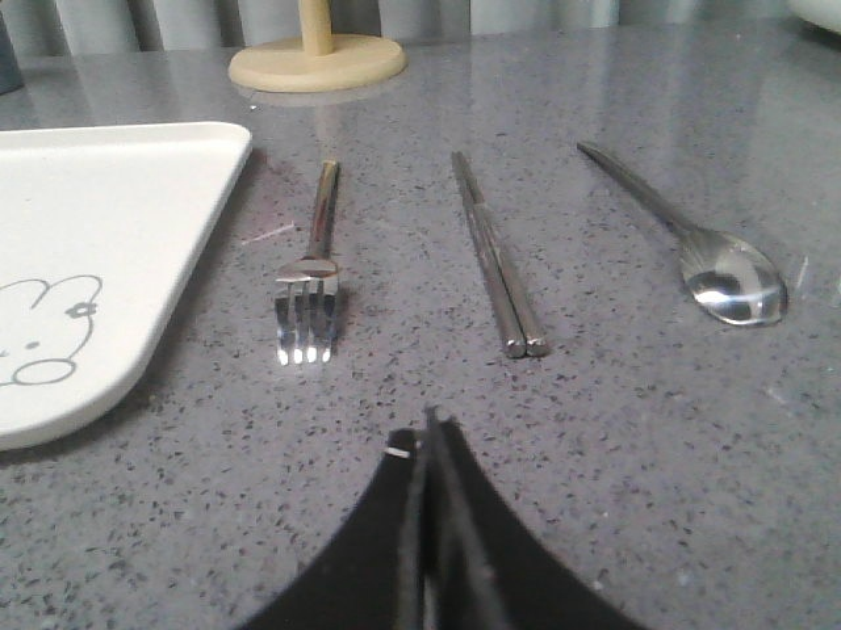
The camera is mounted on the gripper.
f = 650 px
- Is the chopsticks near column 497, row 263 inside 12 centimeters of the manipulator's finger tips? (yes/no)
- No
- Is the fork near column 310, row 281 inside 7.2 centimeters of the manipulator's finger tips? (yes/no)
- No
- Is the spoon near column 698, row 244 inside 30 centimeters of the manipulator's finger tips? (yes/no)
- Yes
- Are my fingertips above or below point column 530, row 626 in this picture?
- Above
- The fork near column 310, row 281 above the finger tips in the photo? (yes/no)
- Yes
